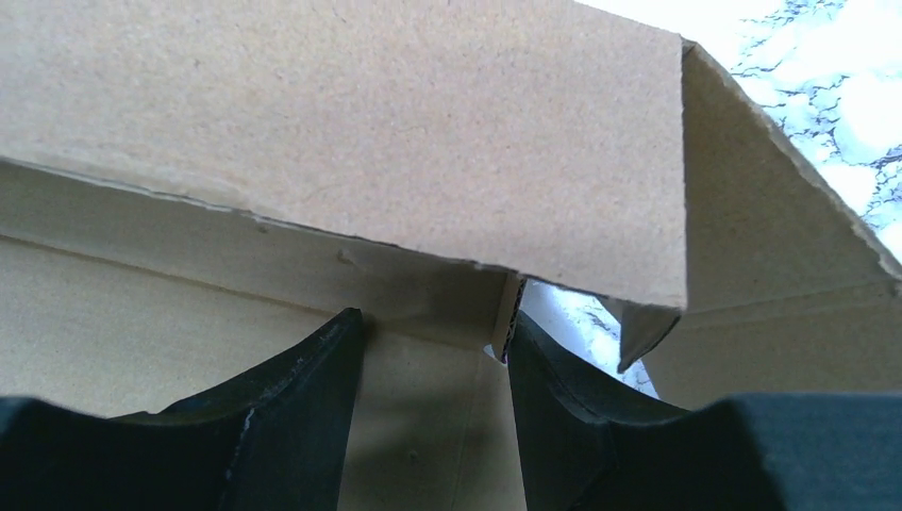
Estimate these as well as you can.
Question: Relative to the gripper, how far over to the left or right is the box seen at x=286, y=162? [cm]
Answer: 1.6 to the left

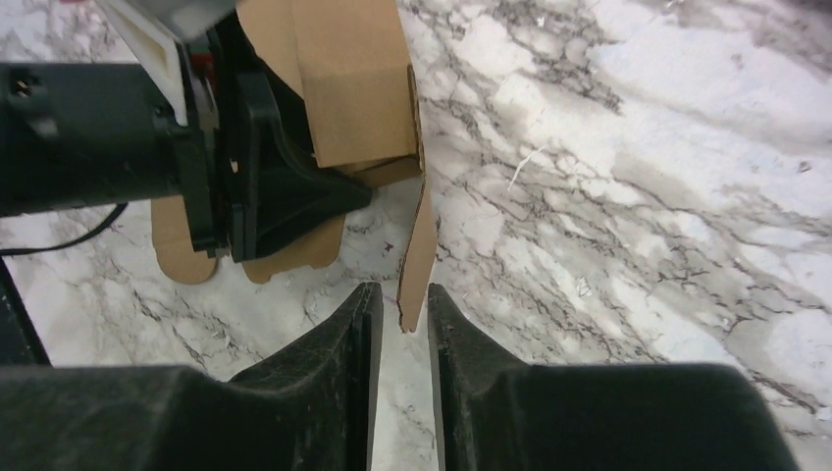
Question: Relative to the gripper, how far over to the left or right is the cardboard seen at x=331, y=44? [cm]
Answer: 3.5 to the left

